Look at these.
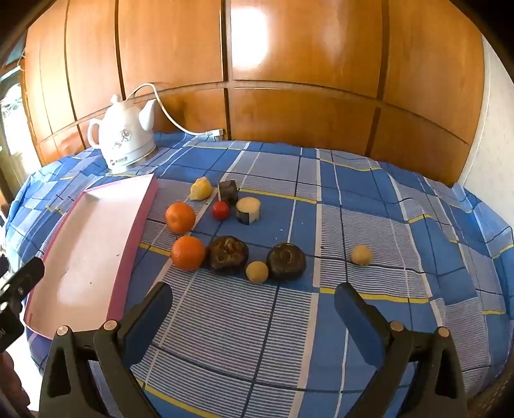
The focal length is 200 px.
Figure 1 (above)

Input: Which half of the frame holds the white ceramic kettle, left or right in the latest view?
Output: Left
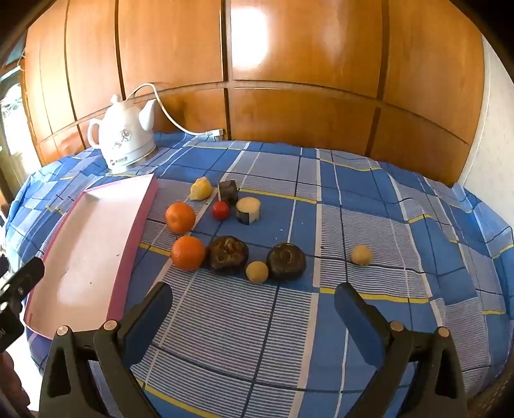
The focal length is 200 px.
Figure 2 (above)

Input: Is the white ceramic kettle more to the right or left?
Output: Left
